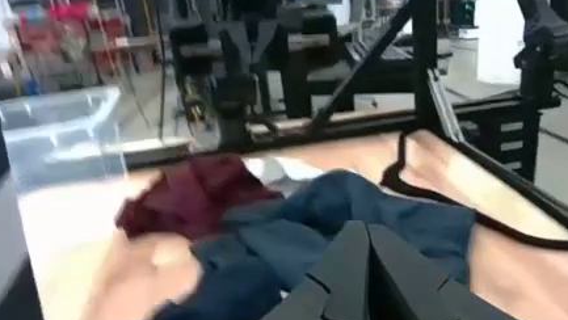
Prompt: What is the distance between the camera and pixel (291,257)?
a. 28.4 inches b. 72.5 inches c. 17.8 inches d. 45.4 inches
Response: c

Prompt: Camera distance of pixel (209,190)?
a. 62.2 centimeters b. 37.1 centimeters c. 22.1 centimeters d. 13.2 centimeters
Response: a

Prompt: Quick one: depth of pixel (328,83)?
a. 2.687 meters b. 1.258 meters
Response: b

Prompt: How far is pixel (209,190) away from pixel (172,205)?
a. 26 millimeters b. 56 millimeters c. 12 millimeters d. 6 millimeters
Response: b

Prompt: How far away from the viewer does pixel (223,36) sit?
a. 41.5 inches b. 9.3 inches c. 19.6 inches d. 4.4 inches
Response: c

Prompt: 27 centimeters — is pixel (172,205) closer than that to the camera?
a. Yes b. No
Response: b

